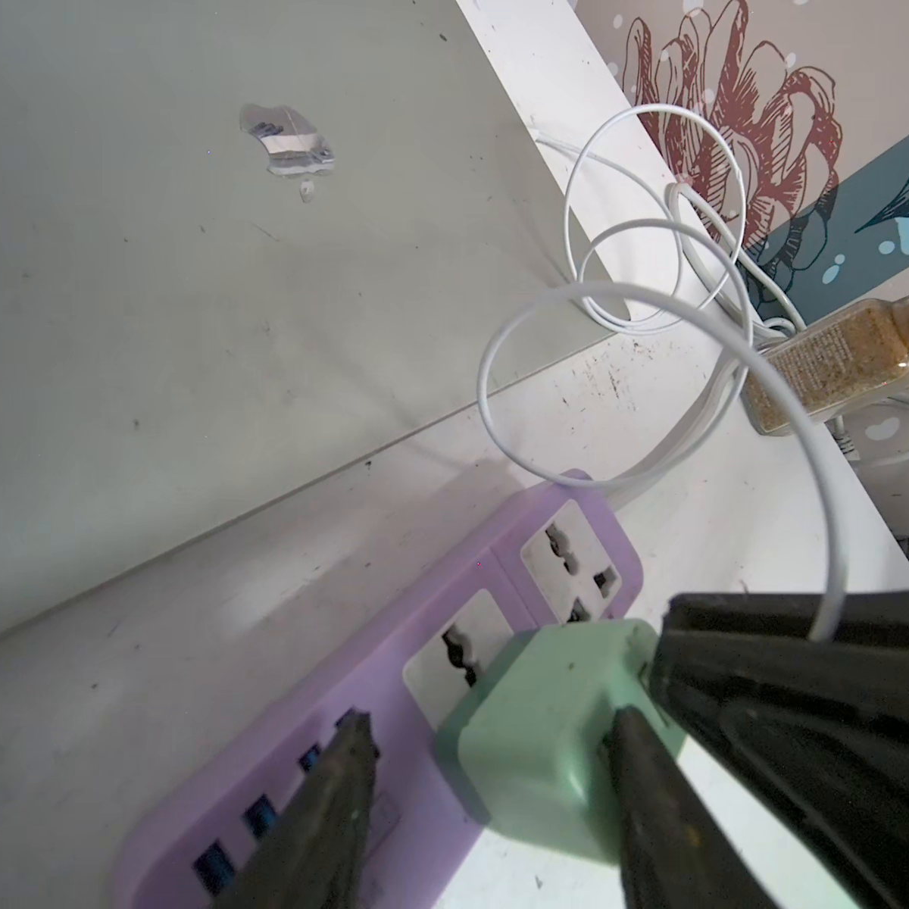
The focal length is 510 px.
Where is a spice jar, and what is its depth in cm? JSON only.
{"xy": [868, 348], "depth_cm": 29.2}
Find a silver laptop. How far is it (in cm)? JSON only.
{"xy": [156, 248], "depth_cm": 14.2}
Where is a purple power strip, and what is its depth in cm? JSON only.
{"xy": [181, 857], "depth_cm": 9.0}
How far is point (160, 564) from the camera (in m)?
0.13
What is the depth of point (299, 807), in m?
0.07
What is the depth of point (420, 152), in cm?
22.1
